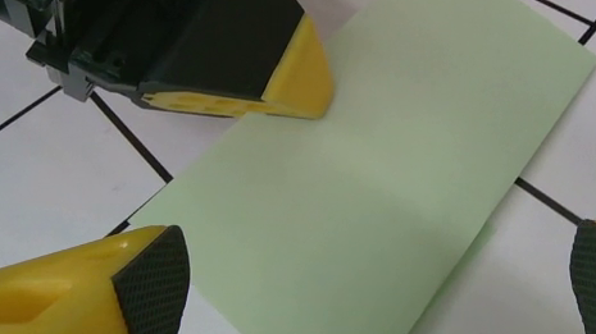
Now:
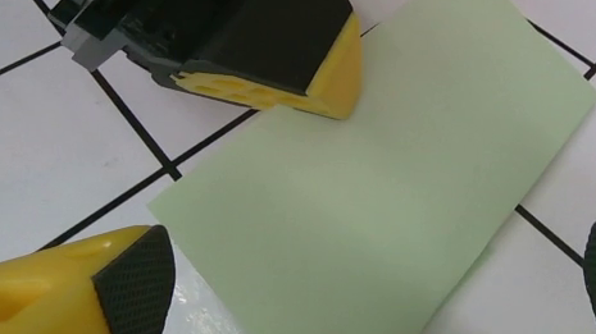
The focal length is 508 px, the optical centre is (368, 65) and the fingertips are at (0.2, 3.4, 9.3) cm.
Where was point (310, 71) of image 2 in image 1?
[264, 77]
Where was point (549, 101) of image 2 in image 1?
[543, 69]
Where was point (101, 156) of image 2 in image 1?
[110, 181]
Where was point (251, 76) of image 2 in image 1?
[204, 89]
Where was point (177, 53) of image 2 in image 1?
[130, 77]
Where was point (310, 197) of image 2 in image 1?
[293, 195]
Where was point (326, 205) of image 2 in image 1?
[310, 201]
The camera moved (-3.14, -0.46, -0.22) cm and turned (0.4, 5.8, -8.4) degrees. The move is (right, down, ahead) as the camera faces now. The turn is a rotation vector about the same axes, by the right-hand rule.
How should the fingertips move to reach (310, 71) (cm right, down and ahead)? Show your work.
Match in image 1: (264, 77)
Lens distortion: small
Corrected for the turn = (264, 77) rotated by (-0.4, -5.8, 8.4) degrees = (208, 61)
Shift in x = 208 - 310 = -102 px
Pixels from centre = 208 - 368 = -160 px
Depth = (focal length * move right - pixels from centre * move ahead) / shift = (508 * (-3.14) - (-160) * (-0.22)) / (-102) = (-1595.12 - 35.2) / (-102) = -1630.32 / (-102) = 16.0 cm
Right of the camera = (x - centre x) * depth / focal length = (310 - 368) * 16.0 / 508 = -1.8 cm
Down from the camera = (y - centre y) * depth / focal length = (71 - 65) * 16.0 / 508 = 0.2 cm
Offset = (right, down, depth) - fingertips = (-1.8, 0.2, 16.0) - (0.2, 3.4, 9.3) = (-2.0, -3.2, 6.7) cm
Between the fingers? no
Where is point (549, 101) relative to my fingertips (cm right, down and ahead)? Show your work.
Match in image 1: (543, 69)
Lens distortion: small
Corrected for the turn = (543, 69) rotated by (-0.4, -5.8, 8.4) degrees = (485, 93)
Shift in x = 485 - 549 = -64 px
Pixels from centre = 485 - 368 = 117 px
Depth = (focal length * move right - pixels from centre * move ahead) / shift = (508 * (-3.14) - 117 * (-0.22)) / (-64) = (-1595.12 - (-25.74)) / (-64) = -1569.38 / (-64) = 24.5 cm
Right of the camera = (x - centre x) * depth / focal length = (549 - 368) * 24.5 / 508 = 8.7 cm
Down from the camera = (y - centre y) * depth / focal length = (101 - 65) * 24.5 / 508 = 1.7 cm
Offset = (right, down, depth) - fingertips = (8.7, 1.7, 24.5) - (0.2, 3.4, 9.3) = (8.5, -1.7, 15.2) cm
Between the fingers? no
